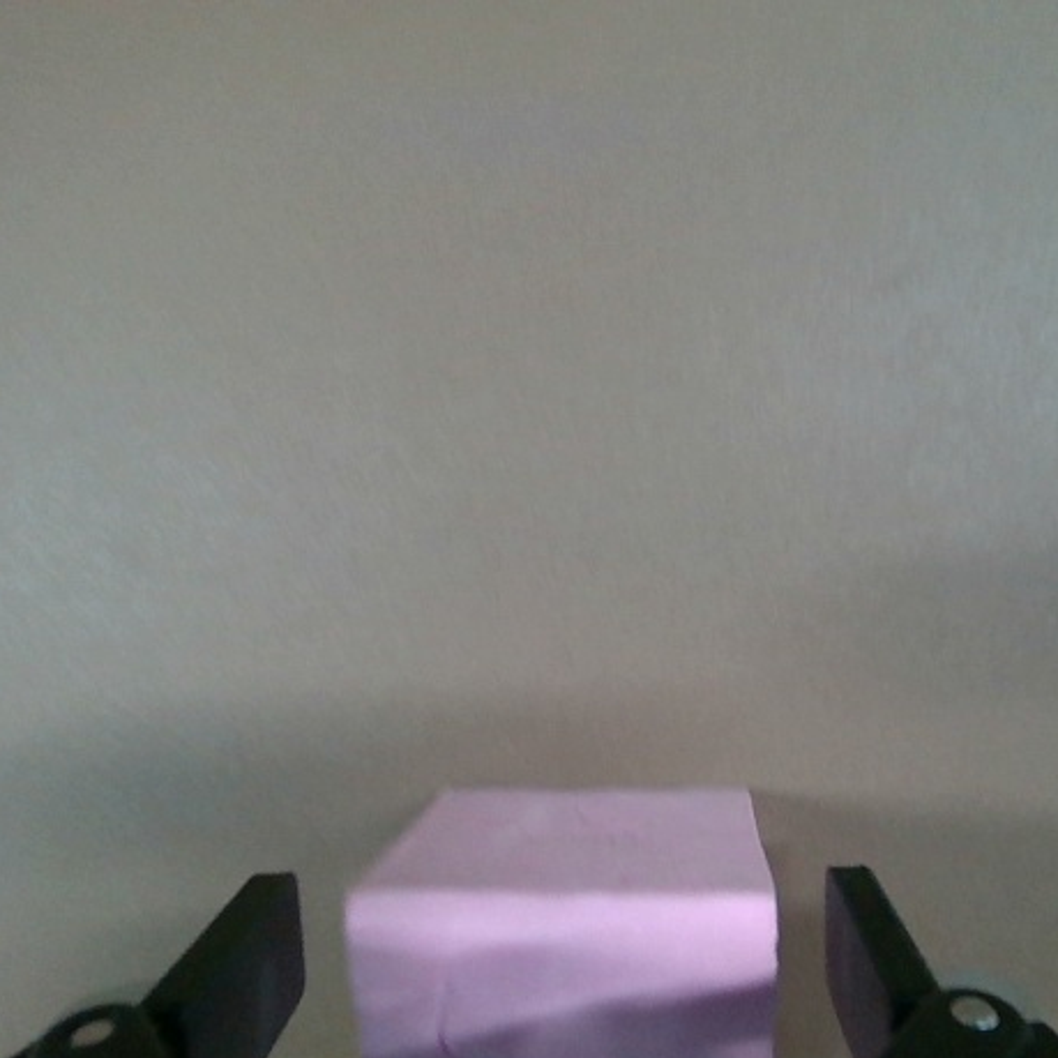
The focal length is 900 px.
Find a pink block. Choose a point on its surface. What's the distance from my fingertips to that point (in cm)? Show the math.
Where the fingertips would meet: at (566, 881), depth ≈ 16.4 cm
Pink block: at (561, 946), depth ≈ 12.7 cm
Forward = object depth - fingertip depth = 12.7 - 16.4 = -3.7 cm
Right of the fingertips ≈ 0.2 cm
Down from the fingertips ≈ -0.4 cm
Straight-line distance = √(forward² + right² + down²) = √((-3.7)² + 0.2² + (-0.4)²) = 3.7 cm
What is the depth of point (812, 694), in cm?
18.5
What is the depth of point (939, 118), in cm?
18.4
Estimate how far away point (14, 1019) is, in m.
0.193
